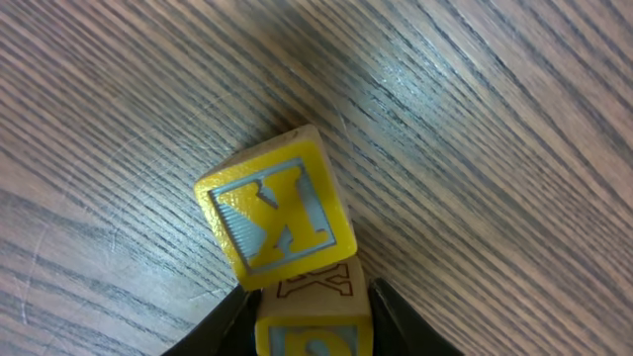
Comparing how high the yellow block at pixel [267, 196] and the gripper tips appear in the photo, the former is higher.
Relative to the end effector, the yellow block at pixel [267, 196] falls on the left.
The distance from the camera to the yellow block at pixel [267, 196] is 72 mm.
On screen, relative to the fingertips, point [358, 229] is higher.
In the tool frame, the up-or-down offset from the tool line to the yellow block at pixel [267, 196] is 37 mm up.
